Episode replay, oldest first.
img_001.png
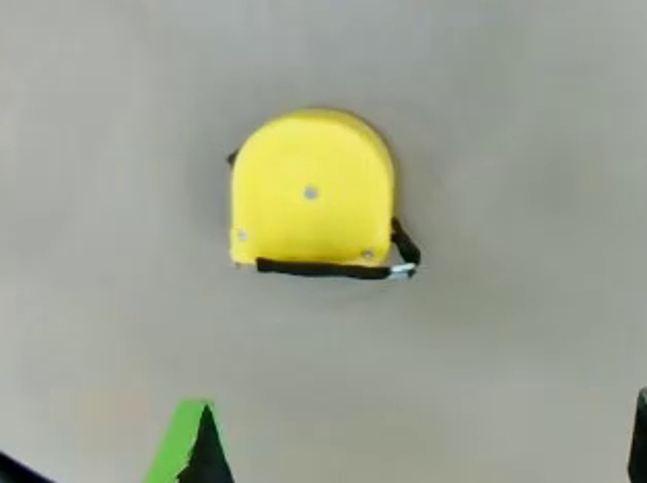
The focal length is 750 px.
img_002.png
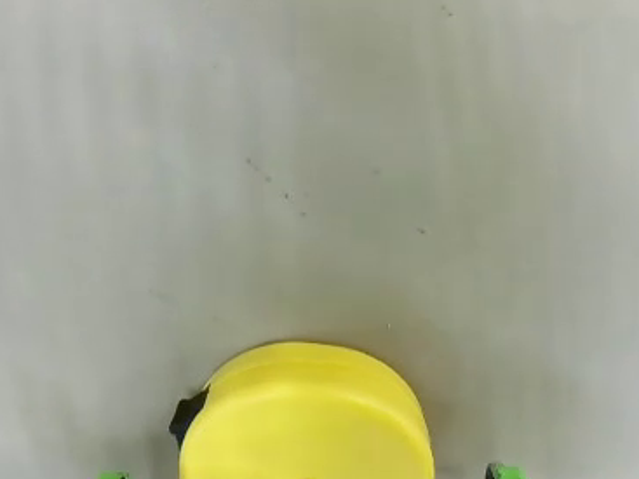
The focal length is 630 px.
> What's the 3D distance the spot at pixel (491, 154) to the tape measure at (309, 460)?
7.4 centimeters
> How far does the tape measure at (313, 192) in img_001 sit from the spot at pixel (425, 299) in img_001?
6.6 centimeters
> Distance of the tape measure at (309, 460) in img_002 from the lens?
12.7 centimeters
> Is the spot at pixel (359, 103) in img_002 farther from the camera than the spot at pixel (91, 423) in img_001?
Nope
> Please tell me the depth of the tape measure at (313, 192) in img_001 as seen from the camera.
26.1 centimeters
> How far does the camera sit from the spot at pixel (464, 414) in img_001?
30.6 centimeters
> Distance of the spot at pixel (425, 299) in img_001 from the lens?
29.2 centimeters
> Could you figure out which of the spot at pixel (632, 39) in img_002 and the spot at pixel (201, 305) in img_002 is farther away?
The spot at pixel (201, 305) in img_002
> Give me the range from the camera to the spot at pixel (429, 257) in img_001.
28.5 centimeters
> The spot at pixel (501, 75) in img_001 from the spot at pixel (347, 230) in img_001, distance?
7.9 centimeters
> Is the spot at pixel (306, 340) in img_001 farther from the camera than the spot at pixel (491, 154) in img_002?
Yep
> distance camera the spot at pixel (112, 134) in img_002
12.7 centimeters
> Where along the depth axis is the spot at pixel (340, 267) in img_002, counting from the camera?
13.5 centimeters
